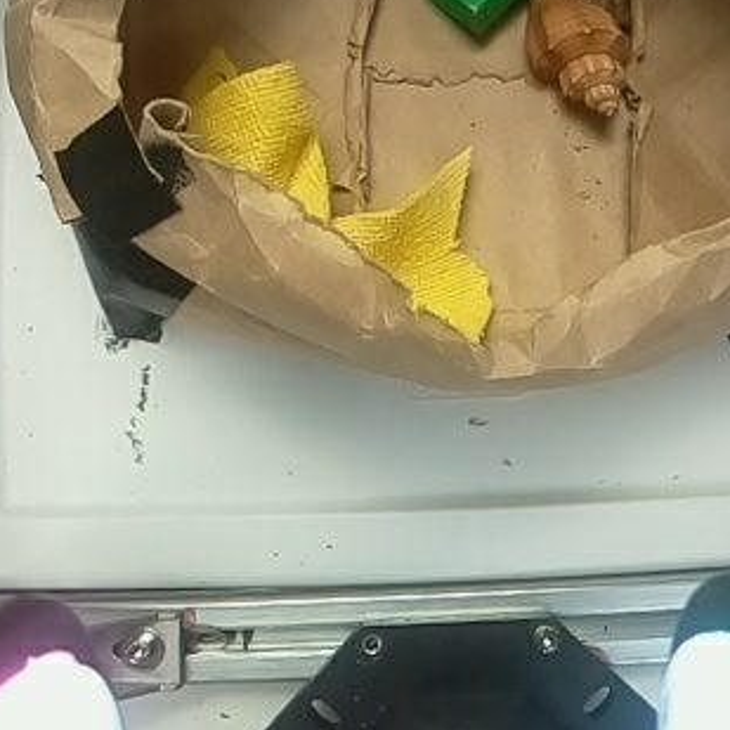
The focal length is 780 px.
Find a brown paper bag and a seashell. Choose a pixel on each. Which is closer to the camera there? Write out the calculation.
Brown paper bag: at (348, 303), depth ~ 16.9 cm
Seashell: at (577, 53), depth ~ 27.2 cm
Depths: 16.9 < 27.2
Closer to the camera: brown paper bag
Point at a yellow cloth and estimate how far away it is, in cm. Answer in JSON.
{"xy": [400, 237], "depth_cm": 26.1}
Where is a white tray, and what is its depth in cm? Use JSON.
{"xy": [466, 478], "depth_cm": 28.5}
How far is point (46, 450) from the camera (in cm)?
29.0
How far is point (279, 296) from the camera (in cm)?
17.7
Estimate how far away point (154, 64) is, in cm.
29.6
